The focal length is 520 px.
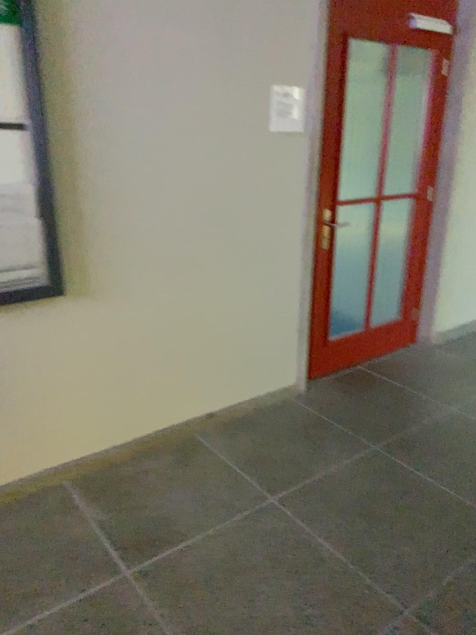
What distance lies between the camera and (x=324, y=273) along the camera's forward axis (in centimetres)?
320

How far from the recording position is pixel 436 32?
10.3 feet

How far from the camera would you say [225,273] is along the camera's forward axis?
268 centimetres

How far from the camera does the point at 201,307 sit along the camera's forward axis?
2641 millimetres

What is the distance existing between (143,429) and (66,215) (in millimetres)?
1117

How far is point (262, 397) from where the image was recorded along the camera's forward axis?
10.1 feet

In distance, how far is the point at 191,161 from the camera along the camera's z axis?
2.37m

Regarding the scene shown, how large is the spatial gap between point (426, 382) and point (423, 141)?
5.21 ft

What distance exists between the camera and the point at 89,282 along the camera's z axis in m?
2.23

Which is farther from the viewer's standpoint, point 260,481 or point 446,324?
point 446,324

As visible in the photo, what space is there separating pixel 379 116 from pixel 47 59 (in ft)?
8.33

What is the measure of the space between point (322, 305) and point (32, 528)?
2.01m

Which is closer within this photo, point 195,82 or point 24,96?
point 24,96

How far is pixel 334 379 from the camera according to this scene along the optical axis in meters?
3.35

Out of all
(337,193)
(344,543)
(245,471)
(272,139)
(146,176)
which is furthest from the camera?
(337,193)

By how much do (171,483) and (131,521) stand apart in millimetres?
276

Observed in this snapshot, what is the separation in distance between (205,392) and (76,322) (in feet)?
2.81

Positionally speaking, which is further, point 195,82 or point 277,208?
point 277,208

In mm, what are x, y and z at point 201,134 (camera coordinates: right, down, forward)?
(-163, -796, 2367)

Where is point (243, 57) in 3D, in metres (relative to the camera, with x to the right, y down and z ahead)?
(0.03, -1.15, 2.39)

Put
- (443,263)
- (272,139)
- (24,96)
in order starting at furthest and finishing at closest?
(443,263)
(272,139)
(24,96)

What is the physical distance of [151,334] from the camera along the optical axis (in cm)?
250

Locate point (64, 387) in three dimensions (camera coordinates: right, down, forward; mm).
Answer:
(-753, 333, 2291)
